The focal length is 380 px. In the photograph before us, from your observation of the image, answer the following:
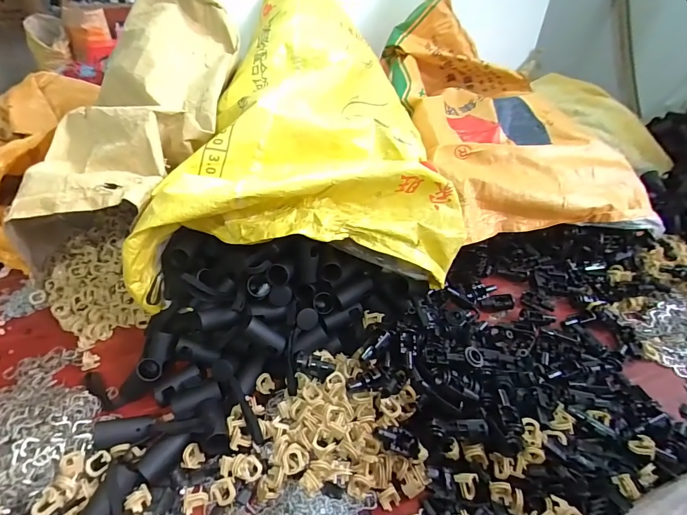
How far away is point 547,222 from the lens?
27.65 inches

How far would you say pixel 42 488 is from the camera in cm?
40.0

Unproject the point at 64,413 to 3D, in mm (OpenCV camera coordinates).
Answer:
(-352, 197, 466)

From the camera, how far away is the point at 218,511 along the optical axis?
409 mm

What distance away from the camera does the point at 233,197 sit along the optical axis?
472mm

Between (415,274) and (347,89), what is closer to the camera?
(415,274)

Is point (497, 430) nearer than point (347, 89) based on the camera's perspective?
Yes

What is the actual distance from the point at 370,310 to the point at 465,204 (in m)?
0.255

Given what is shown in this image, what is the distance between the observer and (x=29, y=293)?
62.8 centimetres

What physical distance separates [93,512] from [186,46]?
759mm

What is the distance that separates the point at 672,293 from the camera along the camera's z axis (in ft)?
2.186

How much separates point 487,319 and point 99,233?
0.696 meters

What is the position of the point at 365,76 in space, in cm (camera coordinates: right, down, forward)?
(4.4, -37.1, 76.9)

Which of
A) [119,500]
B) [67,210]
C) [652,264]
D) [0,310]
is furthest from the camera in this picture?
[652,264]

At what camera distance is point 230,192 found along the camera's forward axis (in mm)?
473

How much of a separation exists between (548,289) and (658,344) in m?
0.164

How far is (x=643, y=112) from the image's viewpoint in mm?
1288

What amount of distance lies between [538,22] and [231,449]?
1.335 m

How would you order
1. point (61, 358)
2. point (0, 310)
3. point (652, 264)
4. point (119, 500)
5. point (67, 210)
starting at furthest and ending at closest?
point (652, 264) > point (0, 310) > point (61, 358) > point (67, 210) > point (119, 500)

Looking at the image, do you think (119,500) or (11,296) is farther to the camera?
(11,296)

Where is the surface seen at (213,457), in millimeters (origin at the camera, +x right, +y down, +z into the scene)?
(-156, 239, 451)

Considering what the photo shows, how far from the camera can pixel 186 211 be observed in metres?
0.465

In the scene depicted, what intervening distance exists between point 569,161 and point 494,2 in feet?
2.402
